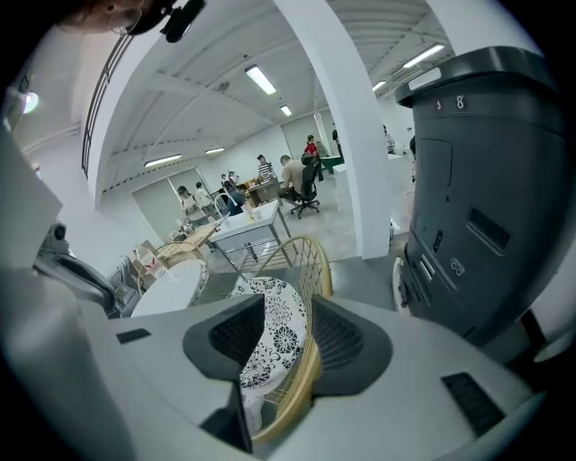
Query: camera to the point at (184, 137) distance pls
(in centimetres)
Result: 285.8 cm
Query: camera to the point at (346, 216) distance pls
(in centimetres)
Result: 221.7 cm
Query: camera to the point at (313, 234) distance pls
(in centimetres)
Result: 214.7 cm
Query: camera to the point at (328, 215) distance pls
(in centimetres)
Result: 247.2 cm
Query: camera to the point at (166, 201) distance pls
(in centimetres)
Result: 414.6 cm
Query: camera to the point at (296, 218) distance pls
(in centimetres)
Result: 285.9 cm
